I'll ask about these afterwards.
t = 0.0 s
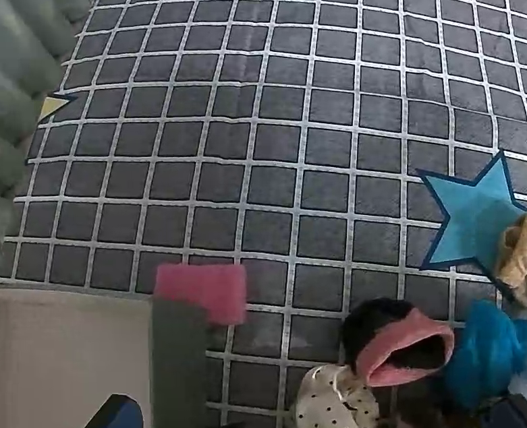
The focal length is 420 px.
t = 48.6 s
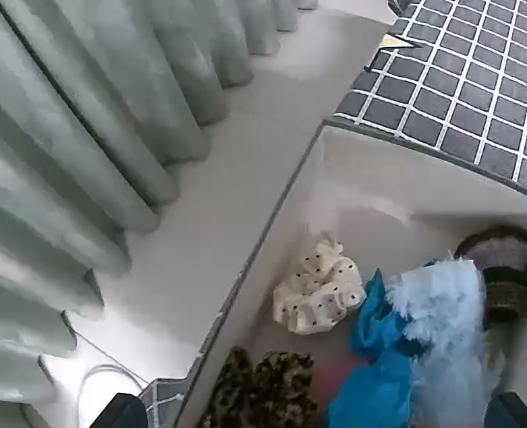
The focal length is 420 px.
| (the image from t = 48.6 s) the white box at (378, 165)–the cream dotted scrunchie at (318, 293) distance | 0.115 meters |
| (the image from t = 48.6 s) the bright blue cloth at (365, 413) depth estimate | 0.214 meters |
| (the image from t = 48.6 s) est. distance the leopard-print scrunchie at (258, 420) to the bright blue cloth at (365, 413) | 0.069 meters |
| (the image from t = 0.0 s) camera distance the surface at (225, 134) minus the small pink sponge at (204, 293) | 0.057 meters |
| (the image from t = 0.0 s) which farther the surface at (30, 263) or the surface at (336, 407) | the surface at (30, 263) |
